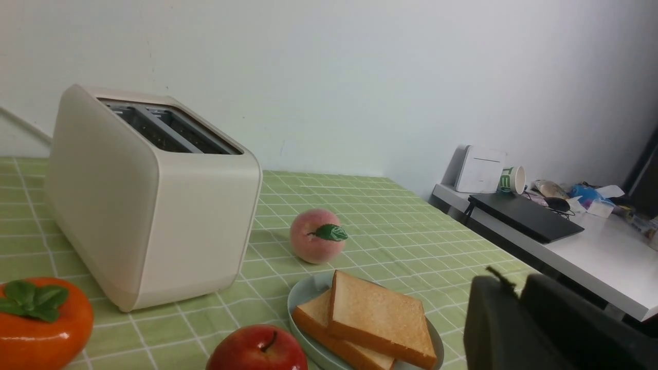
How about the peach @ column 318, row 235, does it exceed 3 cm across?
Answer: Yes
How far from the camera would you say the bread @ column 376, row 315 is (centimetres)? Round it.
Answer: Approximately 52 cm
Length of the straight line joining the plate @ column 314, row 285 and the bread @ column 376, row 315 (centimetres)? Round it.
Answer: Approximately 10 cm
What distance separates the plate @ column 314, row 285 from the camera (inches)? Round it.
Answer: Approximately 23 in
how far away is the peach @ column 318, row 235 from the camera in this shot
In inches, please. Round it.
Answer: Approximately 25 in
